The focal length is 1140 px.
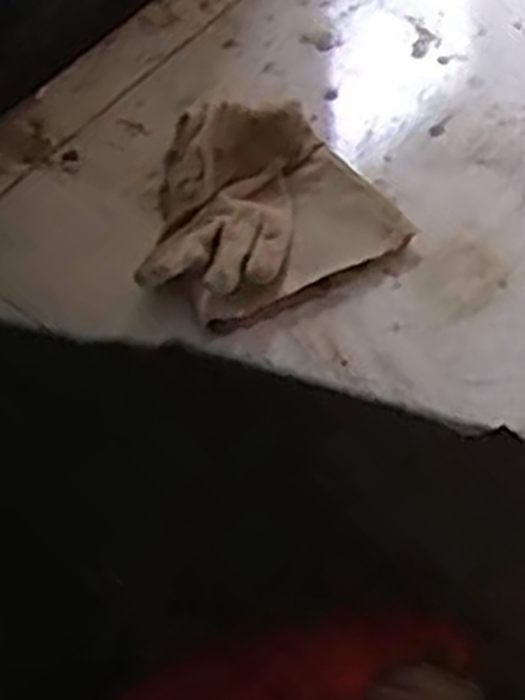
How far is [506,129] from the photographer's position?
2.683 ft

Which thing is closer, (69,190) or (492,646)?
(492,646)

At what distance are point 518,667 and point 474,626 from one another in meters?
0.028

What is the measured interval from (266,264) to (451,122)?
194mm

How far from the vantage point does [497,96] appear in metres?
0.836

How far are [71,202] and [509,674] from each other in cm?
44.7

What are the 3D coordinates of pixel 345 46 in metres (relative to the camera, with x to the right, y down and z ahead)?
(0.066, -0.241, 0.887)

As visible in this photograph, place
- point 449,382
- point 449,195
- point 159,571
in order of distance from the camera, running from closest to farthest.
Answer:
point 159,571 → point 449,382 → point 449,195

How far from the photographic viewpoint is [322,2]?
36.48 inches

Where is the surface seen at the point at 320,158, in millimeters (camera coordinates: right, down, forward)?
(42, -137, 803)

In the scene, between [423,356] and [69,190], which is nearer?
[423,356]

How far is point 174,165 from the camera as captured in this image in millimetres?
773

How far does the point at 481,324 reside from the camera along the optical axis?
72.6cm

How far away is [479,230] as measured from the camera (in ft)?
2.523

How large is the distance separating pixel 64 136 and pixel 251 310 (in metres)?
0.226

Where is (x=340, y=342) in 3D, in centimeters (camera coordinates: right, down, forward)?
(4.9, -0.6, 72.9)

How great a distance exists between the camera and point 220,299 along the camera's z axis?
2.388 feet

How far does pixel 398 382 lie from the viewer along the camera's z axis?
70.7cm

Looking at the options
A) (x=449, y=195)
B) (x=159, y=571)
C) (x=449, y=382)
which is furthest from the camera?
(x=449, y=195)

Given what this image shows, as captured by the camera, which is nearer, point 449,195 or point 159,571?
point 159,571

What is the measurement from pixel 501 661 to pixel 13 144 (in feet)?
1.682

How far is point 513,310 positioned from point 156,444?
30.0cm

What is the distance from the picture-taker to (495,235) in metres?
0.765
